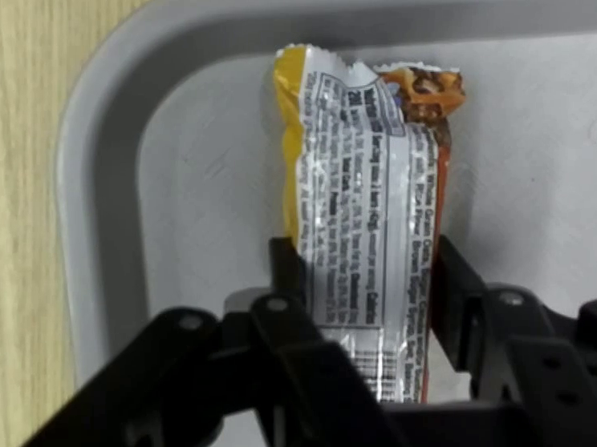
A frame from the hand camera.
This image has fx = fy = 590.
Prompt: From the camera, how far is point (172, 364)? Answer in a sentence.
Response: From the lens, point (172, 364) is about 10.5 cm away.

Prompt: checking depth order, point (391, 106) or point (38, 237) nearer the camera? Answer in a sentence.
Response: Depth-wise, of point (391, 106) and point (38, 237), the nearer is point (391, 106).

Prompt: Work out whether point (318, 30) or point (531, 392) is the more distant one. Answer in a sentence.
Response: Of point (318, 30) and point (531, 392), the camera is farther from point (318, 30).

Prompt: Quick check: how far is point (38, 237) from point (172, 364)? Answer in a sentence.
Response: The real-world distance between point (38, 237) and point (172, 364) is approximately 10.5 cm.

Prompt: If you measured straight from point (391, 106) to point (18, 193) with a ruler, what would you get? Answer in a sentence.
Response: Taking depth into account, point (391, 106) and point (18, 193) are 12.0 cm apart.

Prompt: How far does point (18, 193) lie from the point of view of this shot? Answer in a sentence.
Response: From where the picture was taken, point (18, 193) is about 18.4 cm away.

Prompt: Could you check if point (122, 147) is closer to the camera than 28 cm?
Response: yes

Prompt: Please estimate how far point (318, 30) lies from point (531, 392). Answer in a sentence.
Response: Measured in 3D, the distance from point (318, 30) to point (531, 392) is 11.4 cm.

